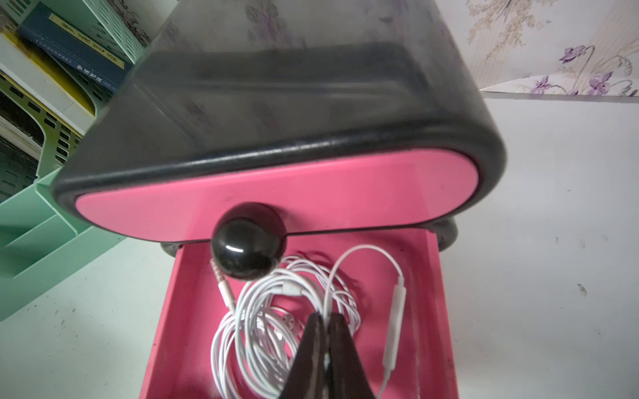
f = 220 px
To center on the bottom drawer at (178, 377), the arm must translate left.
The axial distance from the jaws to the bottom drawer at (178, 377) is 1.8 cm.
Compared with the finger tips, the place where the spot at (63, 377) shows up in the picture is lower.
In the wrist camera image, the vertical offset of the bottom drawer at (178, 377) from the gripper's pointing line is 7.4 cm down.
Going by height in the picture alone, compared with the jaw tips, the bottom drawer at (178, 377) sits lower.
